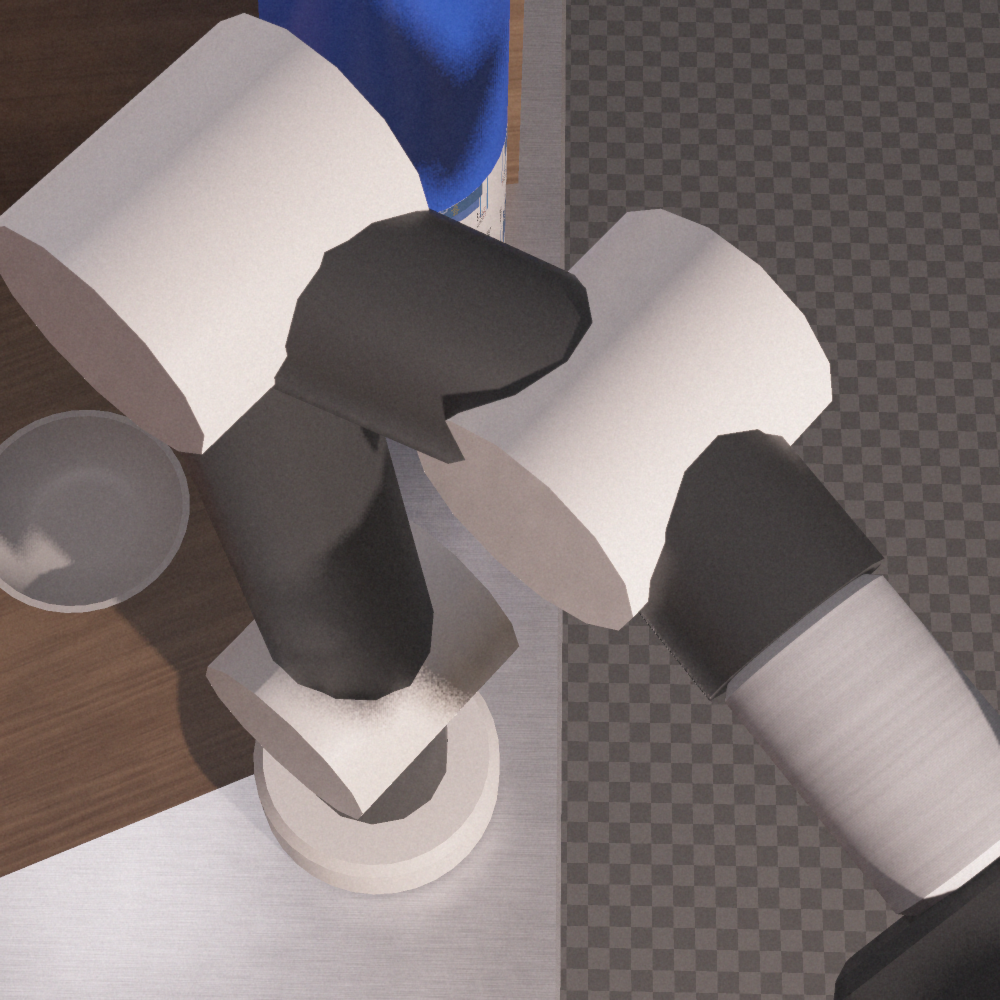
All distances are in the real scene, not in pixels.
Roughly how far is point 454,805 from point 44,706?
0.18 m

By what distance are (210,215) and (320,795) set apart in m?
0.32

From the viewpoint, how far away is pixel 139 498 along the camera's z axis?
94.5 cm

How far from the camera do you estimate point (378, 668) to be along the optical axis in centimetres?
71.4

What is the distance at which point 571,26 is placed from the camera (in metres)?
1.94

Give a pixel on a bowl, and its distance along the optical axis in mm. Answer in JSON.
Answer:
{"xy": [87, 511], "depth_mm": 942}

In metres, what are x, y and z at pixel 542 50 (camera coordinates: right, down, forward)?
(0.020, -0.212, 1.043)

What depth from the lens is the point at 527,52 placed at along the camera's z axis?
104.2cm

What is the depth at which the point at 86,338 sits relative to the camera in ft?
1.76

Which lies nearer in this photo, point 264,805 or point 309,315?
point 309,315

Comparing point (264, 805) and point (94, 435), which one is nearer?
point (264, 805)

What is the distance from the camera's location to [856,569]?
53.8 centimetres

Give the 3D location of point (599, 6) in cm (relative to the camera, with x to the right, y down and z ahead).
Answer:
(8.8, -43.5, 195.1)

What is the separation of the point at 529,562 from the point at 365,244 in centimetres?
9.9

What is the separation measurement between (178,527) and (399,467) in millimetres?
100

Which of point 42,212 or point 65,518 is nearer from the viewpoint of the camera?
point 42,212

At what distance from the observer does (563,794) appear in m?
1.67

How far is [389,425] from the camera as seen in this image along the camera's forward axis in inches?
21.53
